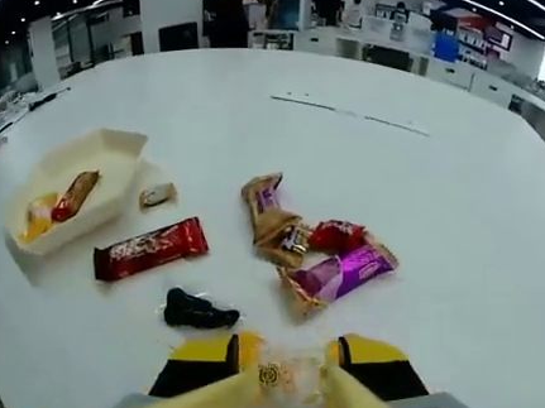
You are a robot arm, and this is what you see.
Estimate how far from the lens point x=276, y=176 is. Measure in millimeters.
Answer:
246 millimeters
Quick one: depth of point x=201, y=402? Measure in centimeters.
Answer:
5.6 centimeters
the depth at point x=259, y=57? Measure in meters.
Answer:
0.823 meters
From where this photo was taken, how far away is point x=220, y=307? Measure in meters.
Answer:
0.167 meters
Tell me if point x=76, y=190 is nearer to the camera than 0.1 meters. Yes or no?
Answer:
No
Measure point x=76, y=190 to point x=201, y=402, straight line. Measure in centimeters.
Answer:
27.8 centimeters
